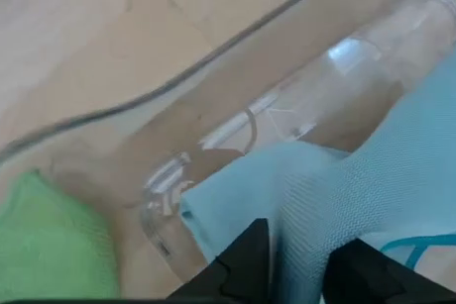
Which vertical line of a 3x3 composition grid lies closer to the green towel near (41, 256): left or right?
left
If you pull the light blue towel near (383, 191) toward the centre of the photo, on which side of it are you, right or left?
left
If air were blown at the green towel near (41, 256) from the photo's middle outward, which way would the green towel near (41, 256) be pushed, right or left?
left
